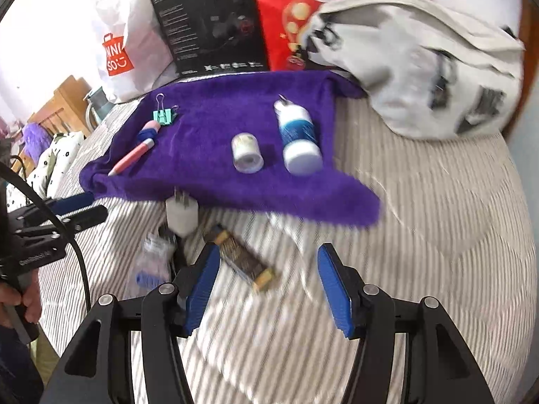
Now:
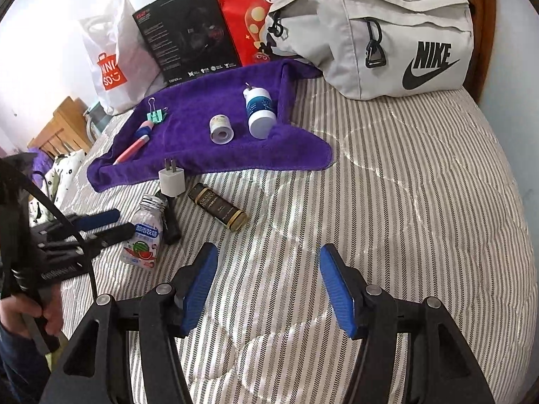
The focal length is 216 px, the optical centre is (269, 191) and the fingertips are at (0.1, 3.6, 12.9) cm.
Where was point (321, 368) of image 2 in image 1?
out of view
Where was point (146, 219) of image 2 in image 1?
[150, 265]
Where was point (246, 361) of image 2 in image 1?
out of view
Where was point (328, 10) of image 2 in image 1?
[400, 30]
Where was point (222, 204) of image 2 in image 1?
[246, 259]
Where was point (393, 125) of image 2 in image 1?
[440, 176]
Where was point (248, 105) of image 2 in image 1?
[285, 128]
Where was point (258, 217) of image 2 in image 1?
[290, 280]
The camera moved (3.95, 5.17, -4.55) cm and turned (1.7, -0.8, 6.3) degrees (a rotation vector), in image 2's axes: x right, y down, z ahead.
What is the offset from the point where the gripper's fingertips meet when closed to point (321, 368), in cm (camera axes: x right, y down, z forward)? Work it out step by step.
In image 1: out of view, so can't triangulate
Depth: about 12.4 cm
Right of the camera: about 4.2 cm
Down from the camera: about 14.0 cm
Offset = (right, down, depth) - fingertips = (4.2, 14.0, 12.4) - (0.1, 3.6, 12.9) = (4.1, 10.4, -0.5) cm
Would closing now pinch that exact spot? no
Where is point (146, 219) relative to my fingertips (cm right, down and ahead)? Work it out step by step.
In image 1: (150, 265)
Lens distortion: too large to triangulate
Depth: about 20.3 cm
Right of the camera: about -13.2 cm
Down from the camera: about 3.0 cm
Offset = (right, down, depth) - fingertips = (-13.2, 3.0, 20.3) - (0.1, 3.6, 12.9) = (-13.3, -0.6, 7.4) cm
Would closing now pinch that exact spot? no
